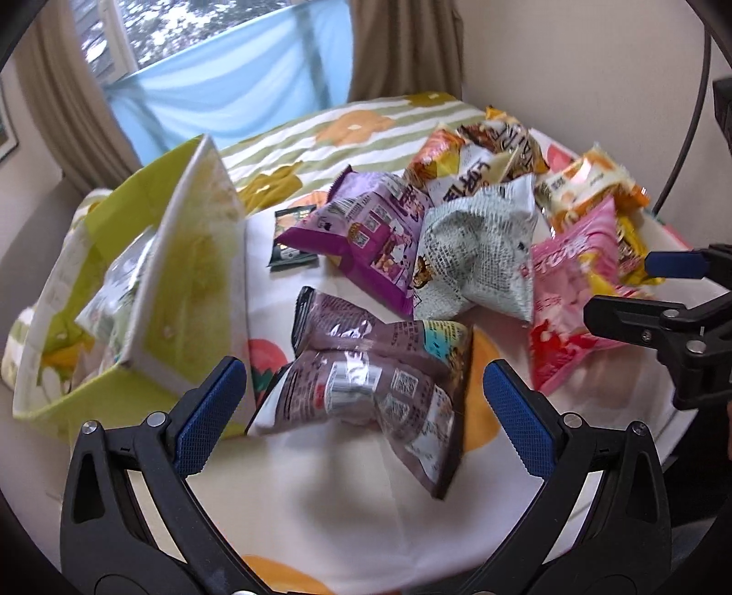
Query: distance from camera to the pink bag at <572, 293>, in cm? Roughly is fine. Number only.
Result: 13
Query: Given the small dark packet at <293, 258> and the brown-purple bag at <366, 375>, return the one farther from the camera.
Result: small dark packet
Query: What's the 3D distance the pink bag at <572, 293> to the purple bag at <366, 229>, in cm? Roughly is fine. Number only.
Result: 15
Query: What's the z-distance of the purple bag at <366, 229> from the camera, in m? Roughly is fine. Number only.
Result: 0.20
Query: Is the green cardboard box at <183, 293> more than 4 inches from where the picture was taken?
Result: yep
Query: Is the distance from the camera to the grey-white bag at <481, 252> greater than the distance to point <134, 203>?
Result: nope
